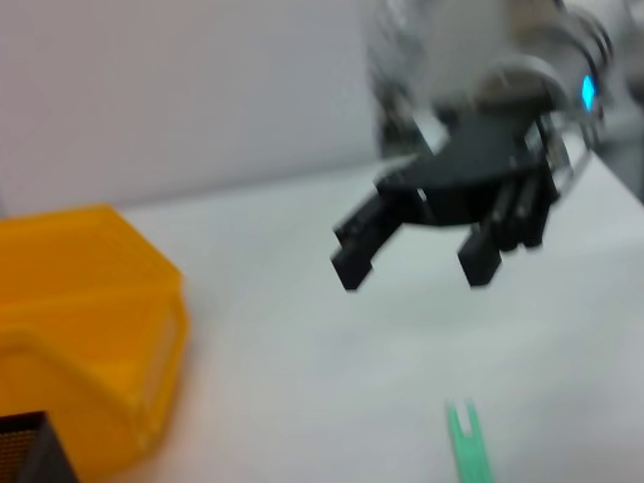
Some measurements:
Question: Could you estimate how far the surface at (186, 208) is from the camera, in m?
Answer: 0.767 m

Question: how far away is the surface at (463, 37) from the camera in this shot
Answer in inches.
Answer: 93.9 in

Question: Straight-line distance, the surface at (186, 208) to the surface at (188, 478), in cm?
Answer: 38.5 cm

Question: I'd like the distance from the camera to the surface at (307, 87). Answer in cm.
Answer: 76.4 cm

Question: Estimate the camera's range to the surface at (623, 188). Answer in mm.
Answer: 643 mm

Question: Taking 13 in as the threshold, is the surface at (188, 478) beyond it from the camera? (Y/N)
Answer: Y

